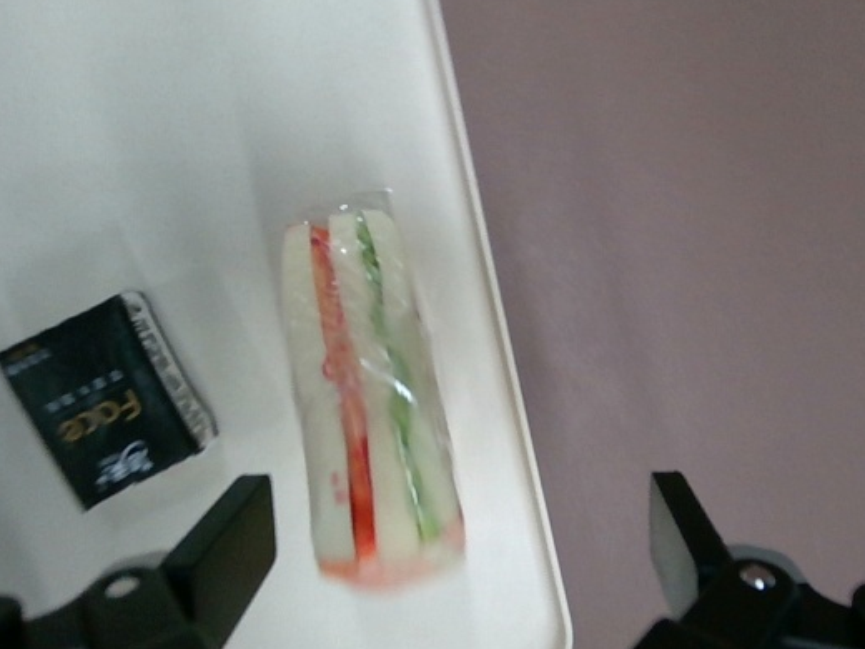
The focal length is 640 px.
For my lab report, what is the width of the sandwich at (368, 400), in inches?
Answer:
1.9 inches
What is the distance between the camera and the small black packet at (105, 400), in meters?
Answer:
0.251 meters
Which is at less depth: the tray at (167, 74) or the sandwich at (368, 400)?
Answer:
The sandwich
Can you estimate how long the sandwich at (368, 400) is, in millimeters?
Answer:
131 millimeters
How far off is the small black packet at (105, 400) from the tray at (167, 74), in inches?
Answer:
5.5 inches
